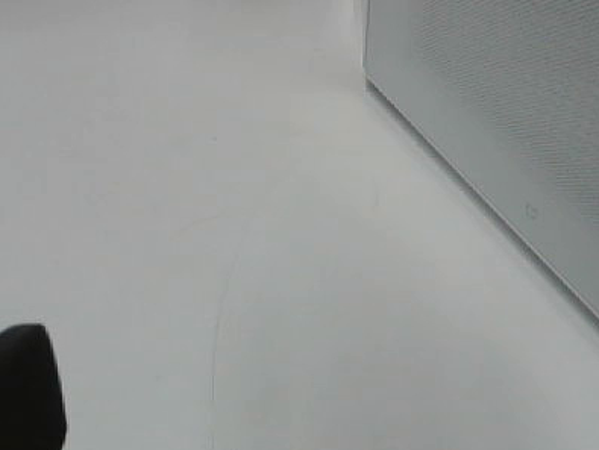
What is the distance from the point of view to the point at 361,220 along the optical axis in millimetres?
466

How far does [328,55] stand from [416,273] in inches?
8.36

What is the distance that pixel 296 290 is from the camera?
434 mm

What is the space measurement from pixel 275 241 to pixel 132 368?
11.0cm

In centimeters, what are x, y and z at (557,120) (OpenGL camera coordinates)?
(13.3, 5.4, -37.7)

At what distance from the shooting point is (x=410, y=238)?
0.456 meters

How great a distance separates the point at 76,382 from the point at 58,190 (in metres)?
0.140

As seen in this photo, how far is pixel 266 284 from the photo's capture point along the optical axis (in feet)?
1.436

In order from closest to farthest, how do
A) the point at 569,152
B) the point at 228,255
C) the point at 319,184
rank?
the point at 569,152 → the point at 228,255 → the point at 319,184

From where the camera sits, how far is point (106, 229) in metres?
0.467

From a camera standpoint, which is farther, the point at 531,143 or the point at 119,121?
the point at 119,121

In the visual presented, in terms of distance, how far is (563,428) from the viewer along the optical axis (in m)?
0.376

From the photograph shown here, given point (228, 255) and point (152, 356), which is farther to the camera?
point (228, 255)

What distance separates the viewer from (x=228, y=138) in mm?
516

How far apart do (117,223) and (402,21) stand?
0.219 m

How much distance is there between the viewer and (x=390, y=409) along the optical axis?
0.385 meters

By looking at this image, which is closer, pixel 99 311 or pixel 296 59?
pixel 99 311

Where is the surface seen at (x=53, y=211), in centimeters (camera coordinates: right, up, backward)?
(-15.0, 0.9, -47.6)

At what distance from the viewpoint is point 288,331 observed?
41.7 cm

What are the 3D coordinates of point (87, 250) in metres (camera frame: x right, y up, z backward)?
(-0.125, -0.015, -0.457)

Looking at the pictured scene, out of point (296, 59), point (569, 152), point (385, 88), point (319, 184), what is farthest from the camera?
point (296, 59)

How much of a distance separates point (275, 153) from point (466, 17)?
0.160 meters

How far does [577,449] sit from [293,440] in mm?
141
